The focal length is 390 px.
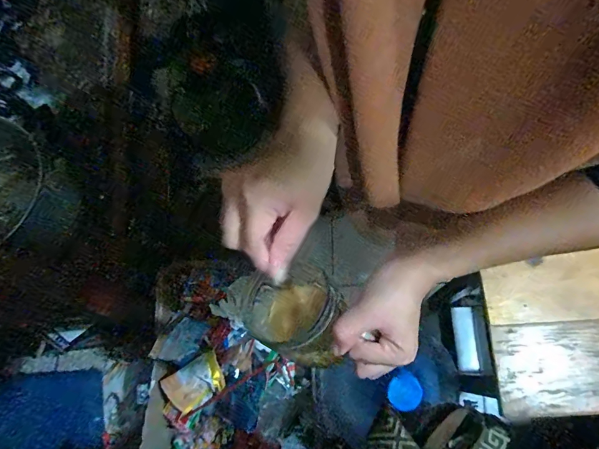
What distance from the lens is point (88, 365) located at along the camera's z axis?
3.672 feet

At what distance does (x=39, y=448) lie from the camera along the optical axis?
943mm

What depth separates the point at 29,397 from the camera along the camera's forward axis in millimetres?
981

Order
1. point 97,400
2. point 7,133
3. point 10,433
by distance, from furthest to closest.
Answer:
point 97,400, point 10,433, point 7,133

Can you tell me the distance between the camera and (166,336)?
822mm

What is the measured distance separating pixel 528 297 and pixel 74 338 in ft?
3.433

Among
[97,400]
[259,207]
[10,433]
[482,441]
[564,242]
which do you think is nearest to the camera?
[259,207]

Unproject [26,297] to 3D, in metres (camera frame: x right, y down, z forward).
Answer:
(-0.614, 0.168, 0.908)

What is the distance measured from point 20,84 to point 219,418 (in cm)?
80.2

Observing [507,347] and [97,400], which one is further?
[97,400]

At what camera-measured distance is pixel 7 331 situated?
920 mm

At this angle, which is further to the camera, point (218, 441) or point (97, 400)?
point (97, 400)

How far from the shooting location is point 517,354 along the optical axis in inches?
22.73

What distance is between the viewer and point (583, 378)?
1.816 ft

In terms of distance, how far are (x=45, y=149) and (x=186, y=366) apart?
0.525 meters

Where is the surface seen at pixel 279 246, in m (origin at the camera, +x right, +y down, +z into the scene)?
(-0.013, 0.016, 0.280)

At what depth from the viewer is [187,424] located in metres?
0.796

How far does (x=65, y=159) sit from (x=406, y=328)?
0.847 meters

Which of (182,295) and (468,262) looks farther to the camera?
(182,295)

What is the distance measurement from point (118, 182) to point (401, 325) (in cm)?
81.0

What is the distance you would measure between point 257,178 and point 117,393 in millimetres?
1074

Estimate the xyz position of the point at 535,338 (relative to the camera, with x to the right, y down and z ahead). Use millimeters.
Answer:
(374, 182, 580)

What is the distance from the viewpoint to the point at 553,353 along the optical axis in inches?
22.42
